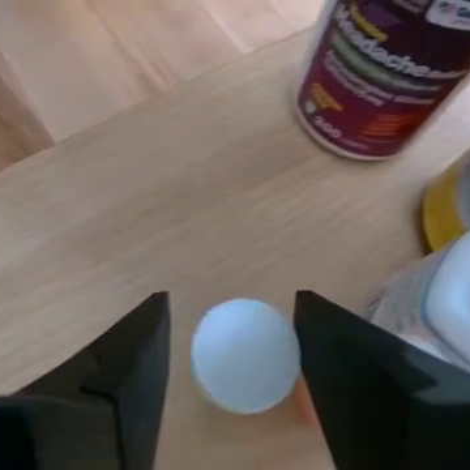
How far above or below the gripper's pointing line does the tiny white-capped orange bottle at (244, 355) sit in the in-hand camera, in metres?
Answer:
0.004 metres down
Say the depth of the tiny white-capped orange bottle at (244, 355). Measure in metres.
Answer:
around 0.097 metres
